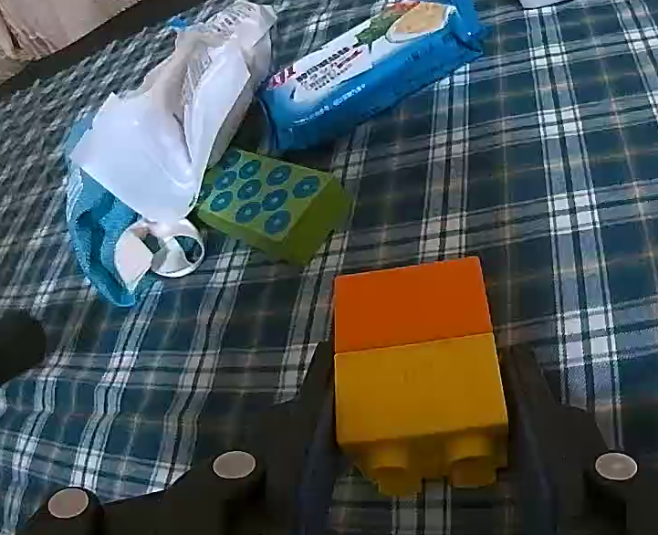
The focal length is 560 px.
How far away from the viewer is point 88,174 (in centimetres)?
19.7

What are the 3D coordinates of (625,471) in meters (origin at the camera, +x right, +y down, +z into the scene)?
(0.043, 0.032, 0.073)

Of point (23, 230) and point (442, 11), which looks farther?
point (23, 230)

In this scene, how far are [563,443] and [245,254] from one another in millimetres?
138

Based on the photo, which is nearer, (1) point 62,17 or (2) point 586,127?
(2) point 586,127

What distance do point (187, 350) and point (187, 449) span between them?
36 mm

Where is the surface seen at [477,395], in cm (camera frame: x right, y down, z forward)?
(2.7, 2.4, 9.9)

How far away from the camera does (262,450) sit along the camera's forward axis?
91 mm

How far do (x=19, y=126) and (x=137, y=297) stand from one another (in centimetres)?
32.9

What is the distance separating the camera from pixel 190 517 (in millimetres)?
75

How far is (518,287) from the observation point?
142 mm

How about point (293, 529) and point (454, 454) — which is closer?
point (293, 529)

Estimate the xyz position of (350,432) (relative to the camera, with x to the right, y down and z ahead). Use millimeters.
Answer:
(3, 31, 103)

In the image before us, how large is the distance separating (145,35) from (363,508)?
410mm

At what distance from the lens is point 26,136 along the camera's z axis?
0.411 m

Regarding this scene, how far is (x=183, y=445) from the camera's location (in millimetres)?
161

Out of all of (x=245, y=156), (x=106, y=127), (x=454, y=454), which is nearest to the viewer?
(x=454, y=454)

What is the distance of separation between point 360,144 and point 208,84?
0.202ft

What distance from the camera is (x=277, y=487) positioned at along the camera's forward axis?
8.3 centimetres

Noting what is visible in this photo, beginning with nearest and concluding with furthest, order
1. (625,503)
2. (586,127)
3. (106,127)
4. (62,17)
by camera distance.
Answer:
(625,503) → (586,127) → (106,127) → (62,17)

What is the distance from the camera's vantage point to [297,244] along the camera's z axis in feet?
0.579

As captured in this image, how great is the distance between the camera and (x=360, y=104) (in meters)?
0.203

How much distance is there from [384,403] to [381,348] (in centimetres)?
1.2
